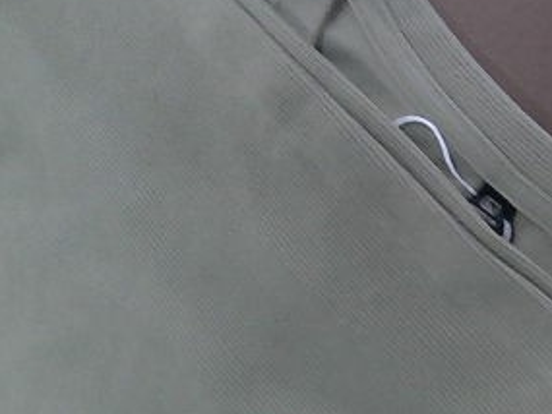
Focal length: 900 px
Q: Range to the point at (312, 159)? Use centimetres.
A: 32.6 centimetres, roughly.
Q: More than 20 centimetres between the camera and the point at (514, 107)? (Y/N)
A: Y
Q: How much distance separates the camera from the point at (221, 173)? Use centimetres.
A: 34.3 centimetres, roughly.
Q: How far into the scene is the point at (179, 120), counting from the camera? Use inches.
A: Roughly 13.8 inches.
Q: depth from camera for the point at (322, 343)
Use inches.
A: The camera is 12.9 inches from the point at (322, 343).
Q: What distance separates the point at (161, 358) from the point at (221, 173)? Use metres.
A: Best guess: 0.077 metres.
